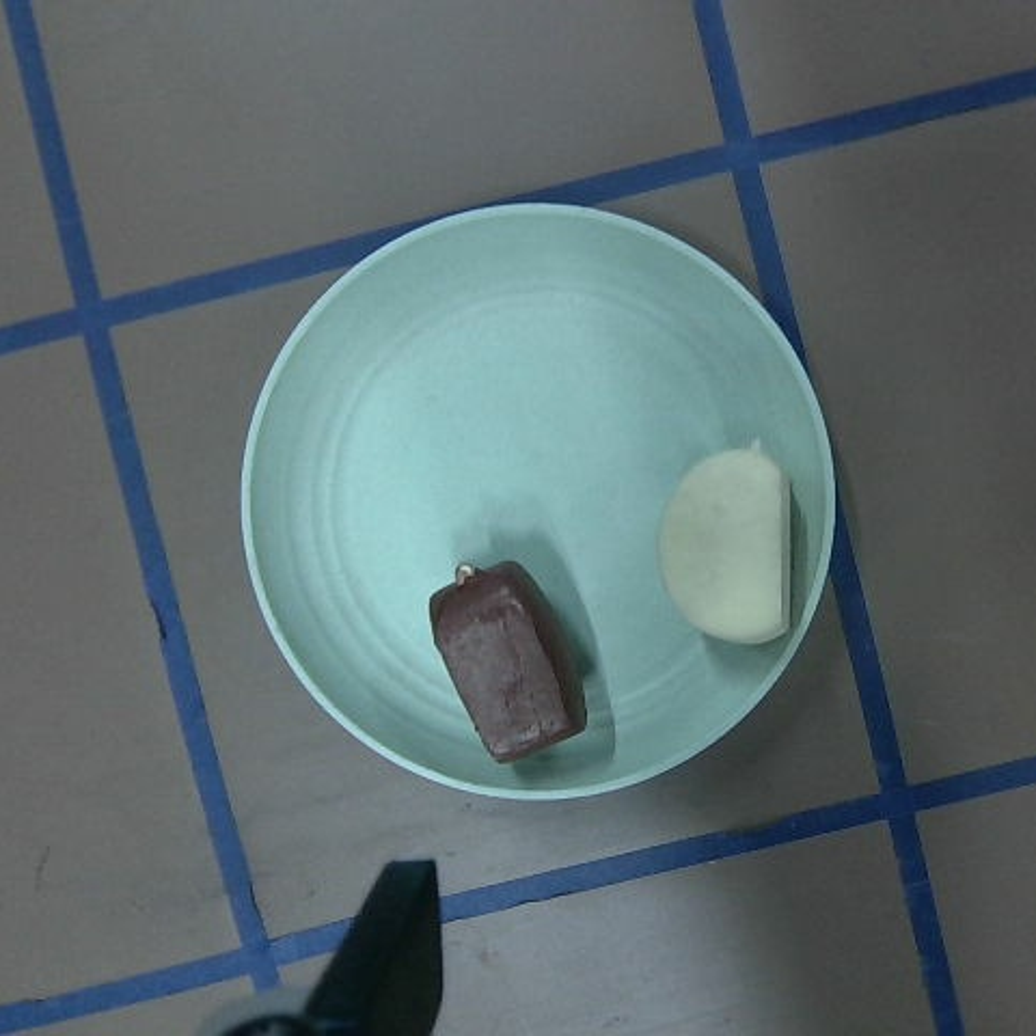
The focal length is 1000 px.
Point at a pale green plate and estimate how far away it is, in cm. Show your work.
Pixel: (508, 387)
Edge pixels: (538, 206), (538, 797)
Span in the image = 797 − 206 = 591 px
Actual span ≈ 20.0 cm
Distance = focal length × actual span / span in the image = 1000 × 20.0 / 591 = 33.8 cm
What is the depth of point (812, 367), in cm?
35.9
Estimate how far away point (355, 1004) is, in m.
0.11
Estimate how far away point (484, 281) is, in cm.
35.1
